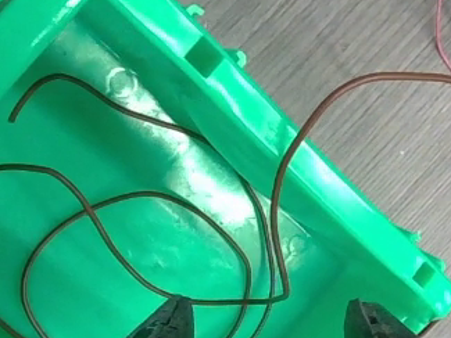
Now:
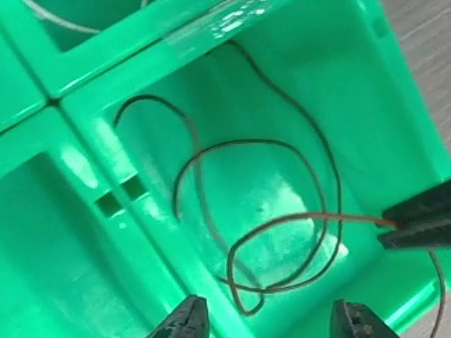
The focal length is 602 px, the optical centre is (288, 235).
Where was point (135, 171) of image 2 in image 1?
out of view
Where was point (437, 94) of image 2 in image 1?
[384, 33]
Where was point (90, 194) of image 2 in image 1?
out of view
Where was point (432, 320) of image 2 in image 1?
hidden
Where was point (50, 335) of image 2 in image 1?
out of view
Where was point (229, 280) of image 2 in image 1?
out of view
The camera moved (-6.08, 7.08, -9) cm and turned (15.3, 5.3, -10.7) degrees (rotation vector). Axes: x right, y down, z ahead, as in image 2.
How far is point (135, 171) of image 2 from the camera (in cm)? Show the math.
Same point in image 1: out of view, so can't triangulate
Estimated depth ≈ 19.3 cm
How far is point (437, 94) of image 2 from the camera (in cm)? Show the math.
Same point in image 1: (384, 33)
Lens distortion: small
Corrected for the turn = (384, 33) rotated by (-15.3, -5.3, 10.7) degrees = (344, 216)
Shift in y = 216 - 94 = 122 px
Pixels from centre = 216 - 235 = -19 px
Depth = (focal length × move down - pixels from centre × move ahead) / shift = (602 × 7.08 - (-19) × (-9)) / 122 = (4262.16 - 171) / 122 = 4091.16 / 122 = 33.5 cm
